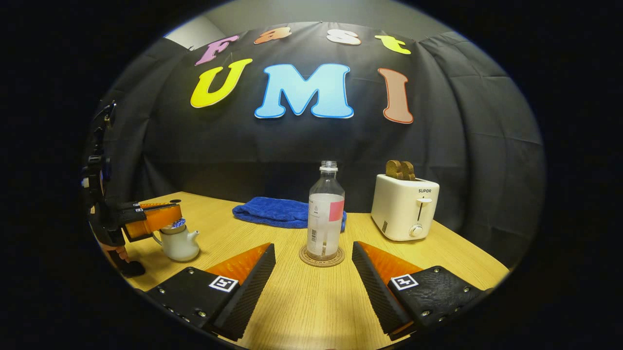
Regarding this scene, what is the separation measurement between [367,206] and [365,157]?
0.205 metres

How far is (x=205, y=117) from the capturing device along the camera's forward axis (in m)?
0.512

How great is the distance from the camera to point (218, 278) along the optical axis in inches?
2.42

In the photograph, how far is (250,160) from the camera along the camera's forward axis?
1.760ft

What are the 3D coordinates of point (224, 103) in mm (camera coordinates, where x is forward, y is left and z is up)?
(499, 373, 364)

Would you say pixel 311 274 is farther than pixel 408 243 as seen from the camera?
No

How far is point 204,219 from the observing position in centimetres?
36.9

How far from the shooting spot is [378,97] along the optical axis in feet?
1.625

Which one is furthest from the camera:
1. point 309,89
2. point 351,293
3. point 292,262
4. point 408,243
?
point 309,89

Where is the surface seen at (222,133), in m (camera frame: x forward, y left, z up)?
(0.523, 0.364, 0.207)

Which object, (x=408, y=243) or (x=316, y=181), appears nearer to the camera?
(x=408, y=243)

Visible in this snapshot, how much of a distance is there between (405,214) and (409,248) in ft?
0.320

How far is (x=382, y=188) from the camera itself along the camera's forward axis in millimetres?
404

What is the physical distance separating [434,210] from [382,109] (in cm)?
45.3

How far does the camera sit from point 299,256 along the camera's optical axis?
265 mm

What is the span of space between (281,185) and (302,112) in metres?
0.310

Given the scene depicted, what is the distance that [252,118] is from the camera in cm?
50.8
